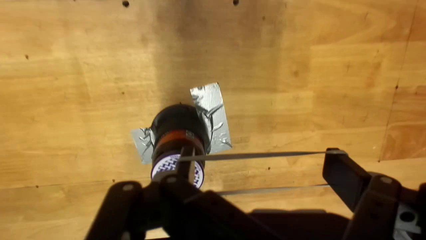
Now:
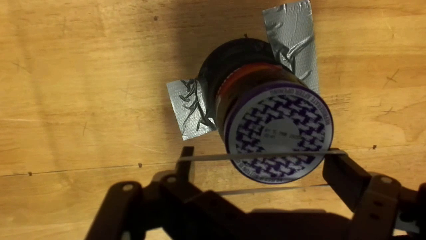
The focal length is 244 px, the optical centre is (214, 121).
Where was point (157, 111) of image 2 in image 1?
[125, 147]
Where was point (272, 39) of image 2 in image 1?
[197, 105]
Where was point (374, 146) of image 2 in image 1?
[268, 168]
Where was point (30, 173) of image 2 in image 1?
[37, 186]
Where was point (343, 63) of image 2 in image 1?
[243, 118]
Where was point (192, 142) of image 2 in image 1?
[148, 166]
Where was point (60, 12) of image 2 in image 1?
[62, 89]
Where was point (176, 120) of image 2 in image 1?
[137, 152]
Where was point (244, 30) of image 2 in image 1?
[179, 99]
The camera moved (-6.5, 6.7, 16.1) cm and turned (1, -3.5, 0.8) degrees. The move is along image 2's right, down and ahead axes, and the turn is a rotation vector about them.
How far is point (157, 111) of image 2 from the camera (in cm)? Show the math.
Match in image 1: (125, 147)
Lens distortion: small
Corrected for the turn = (125, 147) rotated by (-1, 3.5, -0.8) degrees = (142, 152)
Shift in y = 152 - 111 = 41 px
Pixels from centre = 152 - 121 = 31 px
Depth = (focal length * move down - pixels from centre * move ahead) / shift = (244 * 6.7 - 31 * 16.1) / 41 = (1634.8 - 499.1) / 41 = 1135.7 / 41 = 27.7 cm
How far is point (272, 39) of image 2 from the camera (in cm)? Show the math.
Match in image 1: (197, 105)
Lens distortion: small
Corrected for the turn = (197, 105) rotated by (-1, 3.5, -0.8) degrees = (212, 109)
Shift in y = 109 - 39 = 70 px
Pixels from centre = 109 - 121 = -12 px
Depth = (focal length * move down - pixels from centre * move ahead) / shift = (244 * 6.7 - (-12) * 16.1) / 70 = (1634.8 - (-193.2)) / 70 = 1828 / 70 = 26.1 cm
